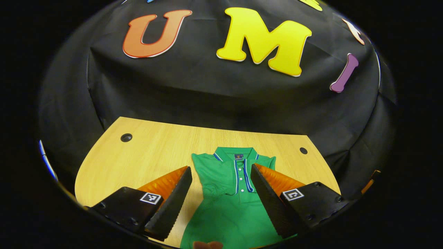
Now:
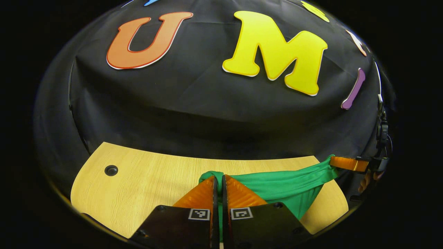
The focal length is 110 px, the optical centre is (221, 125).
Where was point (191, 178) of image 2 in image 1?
[190, 143]
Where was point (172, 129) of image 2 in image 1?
[178, 103]
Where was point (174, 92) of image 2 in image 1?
[180, 74]
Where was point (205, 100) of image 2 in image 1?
[203, 79]
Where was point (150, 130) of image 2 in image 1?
[161, 105]
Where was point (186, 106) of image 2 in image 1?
[189, 84]
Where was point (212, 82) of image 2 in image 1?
[209, 66]
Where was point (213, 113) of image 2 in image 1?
[210, 89]
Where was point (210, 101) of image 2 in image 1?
[208, 80]
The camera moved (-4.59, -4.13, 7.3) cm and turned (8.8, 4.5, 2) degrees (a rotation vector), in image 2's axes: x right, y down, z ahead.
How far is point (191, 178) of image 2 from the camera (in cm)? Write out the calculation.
Match in image 1: (190, 143)
Lens distortion: too large to triangulate
Estimated depth ≈ 27.1 cm
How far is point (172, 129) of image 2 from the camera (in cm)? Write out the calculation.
Match in image 1: (178, 103)
Lens distortion: too large to triangulate
Estimated depth ≈ 29.3 cm
